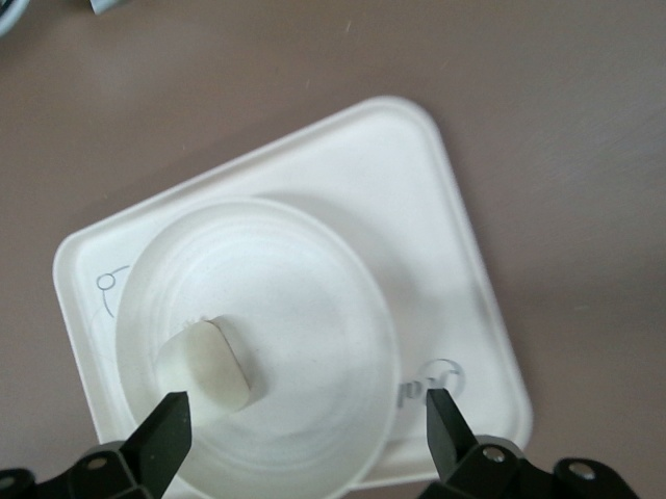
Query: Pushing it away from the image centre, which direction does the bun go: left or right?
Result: left
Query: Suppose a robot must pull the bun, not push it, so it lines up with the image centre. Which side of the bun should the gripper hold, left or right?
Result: right
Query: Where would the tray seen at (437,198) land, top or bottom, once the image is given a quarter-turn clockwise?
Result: bottom
